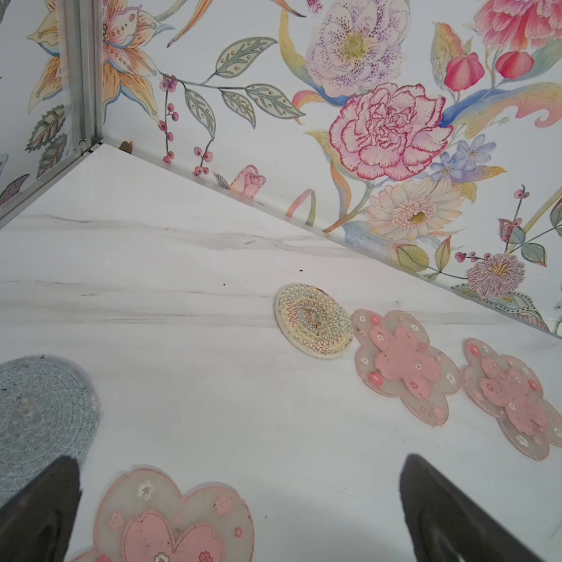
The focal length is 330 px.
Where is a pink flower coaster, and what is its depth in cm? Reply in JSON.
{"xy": [404, 368], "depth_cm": 41.8}
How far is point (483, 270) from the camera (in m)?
0.574
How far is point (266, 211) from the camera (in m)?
0.590
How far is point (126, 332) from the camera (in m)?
0.339
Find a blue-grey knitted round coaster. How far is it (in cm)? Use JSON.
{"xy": [26, 415], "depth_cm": 26.7}
